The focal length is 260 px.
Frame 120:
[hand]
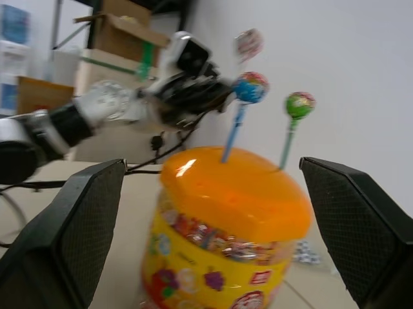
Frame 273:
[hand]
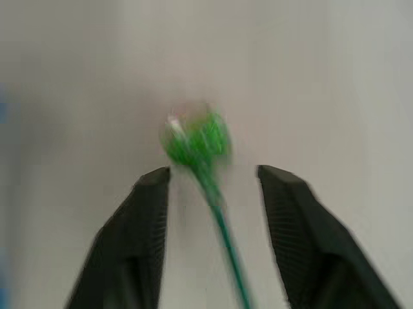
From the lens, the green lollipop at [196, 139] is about 10 cm away.
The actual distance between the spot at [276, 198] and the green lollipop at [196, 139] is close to 4 cm.
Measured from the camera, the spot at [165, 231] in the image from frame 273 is 8 cm away.
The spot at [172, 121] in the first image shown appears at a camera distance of 32 cm.
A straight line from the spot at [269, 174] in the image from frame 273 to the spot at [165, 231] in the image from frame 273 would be 4 cm long.
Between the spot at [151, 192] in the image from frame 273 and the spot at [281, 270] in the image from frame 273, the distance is 5 cm.
